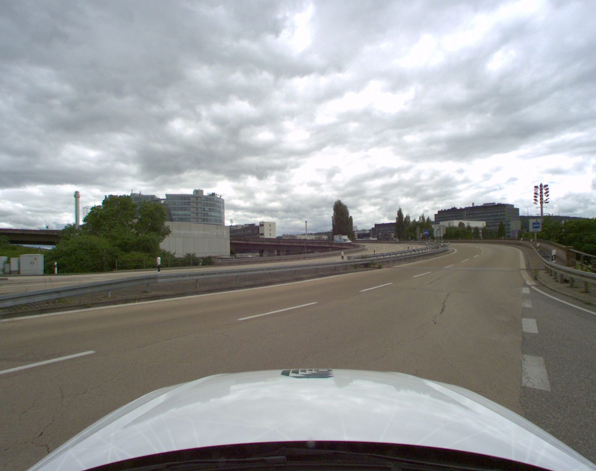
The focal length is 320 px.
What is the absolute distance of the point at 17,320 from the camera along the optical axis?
705cm

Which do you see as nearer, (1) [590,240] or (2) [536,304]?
(2) [536,304]

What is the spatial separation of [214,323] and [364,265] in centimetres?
1807

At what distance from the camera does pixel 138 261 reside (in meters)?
32.5

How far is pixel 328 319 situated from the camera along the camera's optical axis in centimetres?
692

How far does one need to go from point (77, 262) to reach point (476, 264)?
34.5m

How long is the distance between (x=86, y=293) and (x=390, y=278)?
12.8 metres

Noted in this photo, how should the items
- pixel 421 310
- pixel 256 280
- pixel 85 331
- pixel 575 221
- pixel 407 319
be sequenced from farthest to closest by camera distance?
pixel 575 221, pixel 256 280, pixel 421 310, pixel 407 319, pixel 85 331

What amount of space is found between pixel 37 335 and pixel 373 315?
6.59 m

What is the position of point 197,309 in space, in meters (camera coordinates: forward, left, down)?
(8.13, 2.60, 1.91)

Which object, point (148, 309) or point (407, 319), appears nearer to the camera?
point (407, 319)

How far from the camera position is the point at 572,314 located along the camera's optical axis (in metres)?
7.19

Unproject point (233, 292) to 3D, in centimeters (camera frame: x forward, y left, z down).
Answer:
(1160, 237, 208)

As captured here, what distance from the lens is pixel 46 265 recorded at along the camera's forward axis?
2925cm

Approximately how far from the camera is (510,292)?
34.9 feet

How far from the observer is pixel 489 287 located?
12.0 meters

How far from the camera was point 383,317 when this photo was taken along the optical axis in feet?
23.4

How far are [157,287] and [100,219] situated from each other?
175 feet

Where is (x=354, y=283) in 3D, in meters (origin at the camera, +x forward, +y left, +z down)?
(13.98, -2.54, 2.14)

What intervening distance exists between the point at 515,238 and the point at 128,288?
2313 inches

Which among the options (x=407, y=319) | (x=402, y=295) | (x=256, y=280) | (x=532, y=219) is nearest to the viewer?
(x=407, y=319)

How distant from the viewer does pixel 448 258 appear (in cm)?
3097
